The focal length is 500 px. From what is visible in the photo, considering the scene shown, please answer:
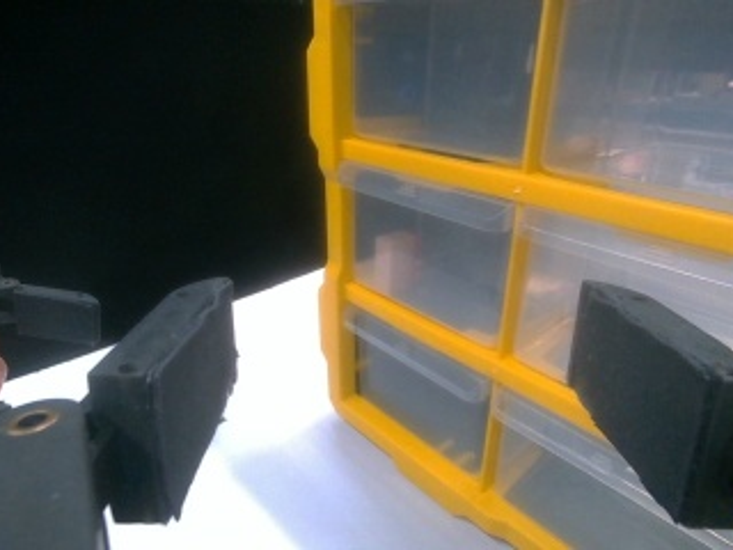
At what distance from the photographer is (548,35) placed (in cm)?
19.5

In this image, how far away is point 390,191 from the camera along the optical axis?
27.3 cm

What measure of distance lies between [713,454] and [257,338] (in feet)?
1.50

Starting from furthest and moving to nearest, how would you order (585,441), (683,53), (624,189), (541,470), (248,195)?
1. (248,195)
2. (541,470)
3. (585,441)
4. (624,189)
5. (683,53)

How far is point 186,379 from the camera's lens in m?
0.07

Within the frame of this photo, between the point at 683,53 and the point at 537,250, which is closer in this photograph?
the point at 683,53

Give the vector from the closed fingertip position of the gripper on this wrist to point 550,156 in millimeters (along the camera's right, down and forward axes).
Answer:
(71, -56, 99)

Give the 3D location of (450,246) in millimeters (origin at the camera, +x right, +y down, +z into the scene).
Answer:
(45, -15, 270)

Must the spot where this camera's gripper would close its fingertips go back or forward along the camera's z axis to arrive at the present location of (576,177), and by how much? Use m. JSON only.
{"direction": "forward", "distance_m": 0.093}

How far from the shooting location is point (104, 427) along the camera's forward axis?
65 millimetres

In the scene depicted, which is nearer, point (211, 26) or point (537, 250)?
point (537, 250)

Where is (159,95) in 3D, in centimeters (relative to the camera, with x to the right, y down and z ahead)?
(-33.9, -29.4, 80.5)

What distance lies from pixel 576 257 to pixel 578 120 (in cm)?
5.8

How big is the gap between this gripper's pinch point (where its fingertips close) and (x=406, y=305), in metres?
0.19

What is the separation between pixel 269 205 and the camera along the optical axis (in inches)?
38.68

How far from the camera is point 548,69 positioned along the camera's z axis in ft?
0.66

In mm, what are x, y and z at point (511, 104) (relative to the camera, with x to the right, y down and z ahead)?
(64, -75, 220)

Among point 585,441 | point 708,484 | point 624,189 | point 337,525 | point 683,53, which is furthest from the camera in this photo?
point 337,525

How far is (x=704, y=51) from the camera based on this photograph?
6.47 inches

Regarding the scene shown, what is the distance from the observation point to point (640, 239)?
0.19 meters

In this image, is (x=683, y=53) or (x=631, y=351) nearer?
(x=631, y=351)

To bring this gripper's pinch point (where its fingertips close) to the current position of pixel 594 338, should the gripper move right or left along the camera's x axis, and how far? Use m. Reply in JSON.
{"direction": "right", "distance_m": 0.035}

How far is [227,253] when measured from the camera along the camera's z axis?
0.96 m

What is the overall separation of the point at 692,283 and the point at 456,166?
0.11 m

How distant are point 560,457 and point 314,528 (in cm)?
15.7

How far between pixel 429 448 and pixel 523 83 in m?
0.23
